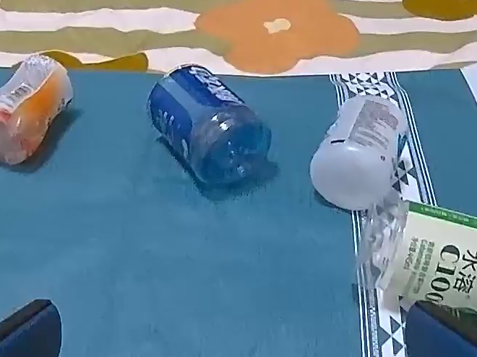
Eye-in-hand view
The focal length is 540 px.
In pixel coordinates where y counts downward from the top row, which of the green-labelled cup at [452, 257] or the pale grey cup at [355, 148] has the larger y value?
the green-labelled cup
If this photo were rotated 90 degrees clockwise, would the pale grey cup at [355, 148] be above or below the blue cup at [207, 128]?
below
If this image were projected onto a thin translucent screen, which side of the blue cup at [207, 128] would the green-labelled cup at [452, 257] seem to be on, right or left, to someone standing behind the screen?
left
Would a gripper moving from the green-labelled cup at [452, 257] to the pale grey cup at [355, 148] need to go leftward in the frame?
yes
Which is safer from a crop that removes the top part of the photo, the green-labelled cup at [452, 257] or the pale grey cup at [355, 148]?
the green-labelled cup
